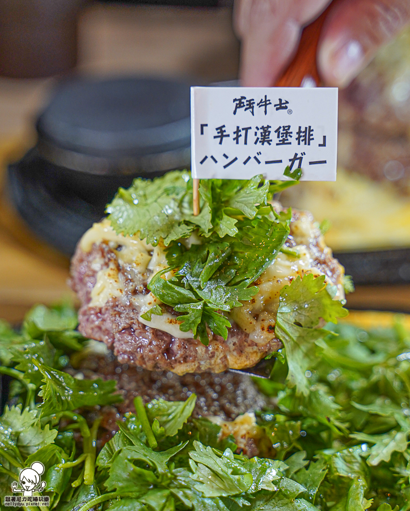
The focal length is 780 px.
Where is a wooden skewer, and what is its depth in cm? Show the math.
Location: (195, 197)
Opposite edges: (195, 179), (195, 216)
Size in the image = 216 - 179 = 37 px
Actual size ≈ 1.2 cm
Depth = focal length * actual size / size in the image = 780 * 1.2 / 37 = 25.3 cm
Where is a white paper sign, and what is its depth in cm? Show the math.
Location: (264, 132)
Opposite edges: (191, 131), (337, 132)
Size in the image = sqrt((337 - 191)^2 + (132 - 131)^2) = 146 px
Actual size ≈ 4.8 cm
Depth = focal length * actual size / size in the image = 780 * 4.8 / 146 = 25.6 cm
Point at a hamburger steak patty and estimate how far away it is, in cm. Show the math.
Location: (163, 343)
Opposite edges: (79, 313), (340, 290)
Size in the image = sqrt((340 - 79)^2 + (313 - 290)^2) = 262 px
Actual size ≈ 8.9 cm
Depth = focal length * actual size / size in the image = 780 * 8.9 / 262 = 26.5 cm
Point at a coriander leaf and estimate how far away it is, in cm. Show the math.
Location: (303, 325)
Opposite edges: (296, 393), (311, 275)
Size in the image = sqrt((311 - 296)^2 + (393 - 275)^2) = 119 px
Actual size ≈ 4.0 cm
Depth = focal length * actual size / size in the image = 780 * 4.0 / 119 = 26.2 cm
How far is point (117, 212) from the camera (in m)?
0.271
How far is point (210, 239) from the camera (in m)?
0.262
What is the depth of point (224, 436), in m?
0.281
